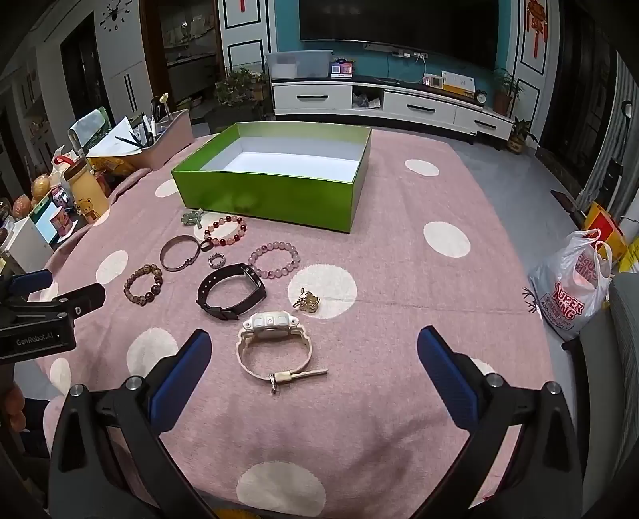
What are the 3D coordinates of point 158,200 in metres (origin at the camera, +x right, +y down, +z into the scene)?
(-0.302, -0.112, 0.391)

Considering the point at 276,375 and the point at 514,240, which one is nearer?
the point at 276,375

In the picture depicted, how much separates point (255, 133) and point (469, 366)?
510 mm

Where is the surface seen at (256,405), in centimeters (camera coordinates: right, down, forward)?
(-5.1, 12.6, 18.2)

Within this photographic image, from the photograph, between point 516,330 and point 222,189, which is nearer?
point 516,330

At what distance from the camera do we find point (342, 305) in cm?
24.6

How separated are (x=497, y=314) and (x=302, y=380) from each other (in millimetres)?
227

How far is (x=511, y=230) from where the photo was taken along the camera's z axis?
975 mm

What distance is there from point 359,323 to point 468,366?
0.163m

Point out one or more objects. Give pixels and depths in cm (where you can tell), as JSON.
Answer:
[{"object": "grey-green pendant", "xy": [193, 218], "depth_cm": 33.6}, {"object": "gold trinket", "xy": [306, 300], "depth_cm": 23.7}, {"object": "red bead bracelet", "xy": [225, 230]}, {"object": "plastic shopping bag", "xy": [575, 288]}, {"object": "pink bead bracelet", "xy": [274, 260]}, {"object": "TV cabinet", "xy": [391, 104], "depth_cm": 152.5}]

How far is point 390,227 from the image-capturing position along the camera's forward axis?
0.319 m

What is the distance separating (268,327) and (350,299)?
0.095 metres

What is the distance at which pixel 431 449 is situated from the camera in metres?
0.145

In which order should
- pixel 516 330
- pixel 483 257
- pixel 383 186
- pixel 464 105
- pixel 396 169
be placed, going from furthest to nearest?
pixel 464 105 → pixel 396 169 → pixel 383 186 → pixel 483 257 → pixel 516 330

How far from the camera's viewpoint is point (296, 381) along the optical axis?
19.7 cm

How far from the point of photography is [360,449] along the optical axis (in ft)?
0.503

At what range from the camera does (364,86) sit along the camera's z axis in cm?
149.9

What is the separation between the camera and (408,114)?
5.122 ft
